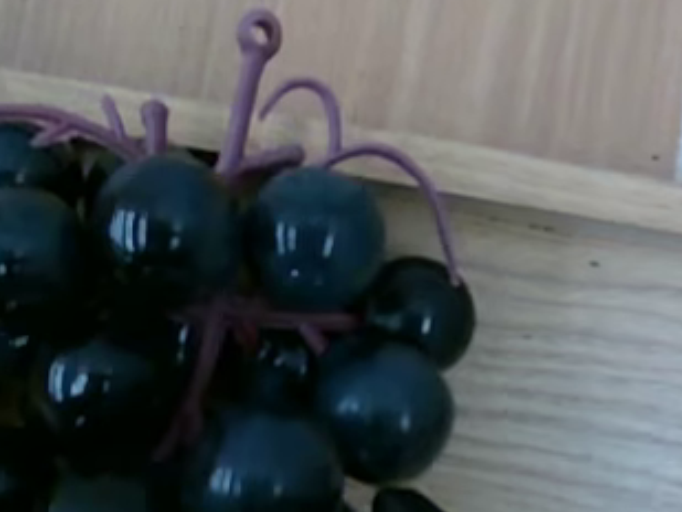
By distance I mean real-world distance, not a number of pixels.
pixel x=118, y=179 → pixel x=652, y=188 length: 0.085 meters
deeper of pixel x=528, y=393 and pixel x=109, y=482: pixel x=528, y=393
distance from pixel x=528, y=393 to pixel x=592, y=144: 0.050 meters
depth excess of pixel x=592, y=144 over pixel x=365, y=471: 0.046 meters
pixel x=118, y=179 camera distance: 0.114 meters
pixel x=652, y=188 camera distance: 0.144 meters
pixel x=219, y=47 range from camera: 0.171 meters
d(pixel x=219, y=47, pixel x=109, y=482): 0.096 meters
